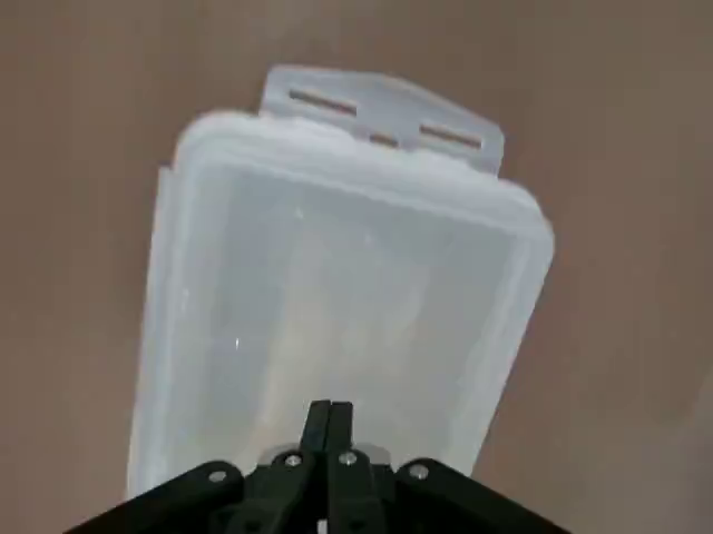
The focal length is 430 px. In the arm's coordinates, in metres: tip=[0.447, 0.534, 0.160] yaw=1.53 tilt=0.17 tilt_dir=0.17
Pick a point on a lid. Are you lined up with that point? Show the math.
Lid: pixel (330, 264)
Where the gripper would land: (337, 291)
Gap right in the image ≈ -0.005 m
Gap up in the image ≈ 0.020 m
Image right, in the arm's axes = (cos(yaw), sin(yaw)) = (cos(1.53), sin(1.53)) = (0.041, 0.999)
Image up, in the arm's axes = (-sin(yaw), cos(yaw)) = (-0.999, 0.041)
Move = gap right × image right + gap up × image up = -0.005 × (0.041, 0.999) + 0.020 × (-0.999, 0.041) = (-0.020, -0.004) m
Target = tip + move = (0.447, 0.534) + (-0.020, -0.004) = (0.427, 0.530) m
Length of the move = √((-0.020)² + (-0.004)²) = 0.02040 m
Lined up (within 0.02 m)? 0.02040 ≥ 0.02, so no
